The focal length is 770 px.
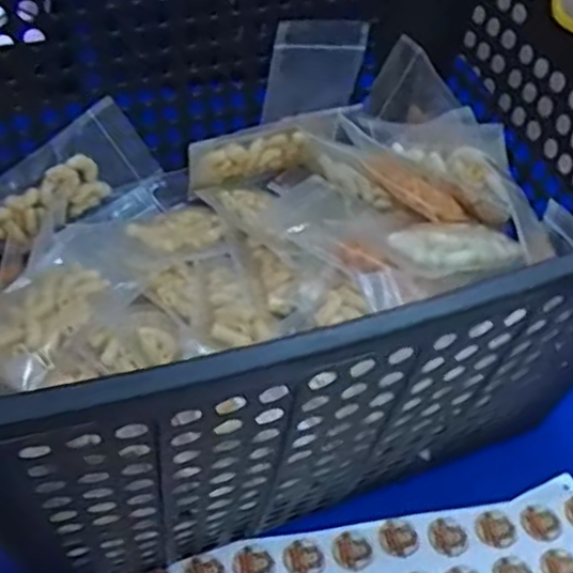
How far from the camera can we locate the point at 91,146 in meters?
0.701

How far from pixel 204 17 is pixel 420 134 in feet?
0.729

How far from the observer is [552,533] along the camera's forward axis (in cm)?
61.6

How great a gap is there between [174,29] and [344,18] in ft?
0.537

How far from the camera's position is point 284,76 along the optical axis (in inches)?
28.95

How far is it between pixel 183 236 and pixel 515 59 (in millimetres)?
326

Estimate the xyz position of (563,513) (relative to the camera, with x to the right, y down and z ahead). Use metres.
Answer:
(0.226, 0.185, 0.628)

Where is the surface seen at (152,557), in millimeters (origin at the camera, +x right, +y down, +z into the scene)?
(-94, 189, 532)

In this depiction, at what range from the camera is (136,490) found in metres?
0.408

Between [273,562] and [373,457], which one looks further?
[273,562]

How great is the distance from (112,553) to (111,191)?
35.5 cm

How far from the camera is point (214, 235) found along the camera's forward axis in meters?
0.695

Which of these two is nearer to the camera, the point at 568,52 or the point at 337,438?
the point at 337,438

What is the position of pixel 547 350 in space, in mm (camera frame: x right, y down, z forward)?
(160, 39, 474)

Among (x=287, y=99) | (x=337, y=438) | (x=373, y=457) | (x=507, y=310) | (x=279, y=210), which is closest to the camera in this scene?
(x=507, y=310)

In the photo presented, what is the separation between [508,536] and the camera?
0.612 meters

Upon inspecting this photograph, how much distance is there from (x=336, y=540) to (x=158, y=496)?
0.226 meters

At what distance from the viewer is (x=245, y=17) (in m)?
0.685

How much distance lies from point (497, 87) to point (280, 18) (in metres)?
0.203

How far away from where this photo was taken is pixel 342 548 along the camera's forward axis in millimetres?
599

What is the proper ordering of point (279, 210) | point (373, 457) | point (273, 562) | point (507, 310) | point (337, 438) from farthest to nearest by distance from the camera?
1. point (279, 210)
2. point (273, 562)
3. point (373, 457)
4. point (337, 438)
5. point (507, 310)

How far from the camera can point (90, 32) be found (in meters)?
0.651

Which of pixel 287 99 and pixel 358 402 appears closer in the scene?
pixel 358 402
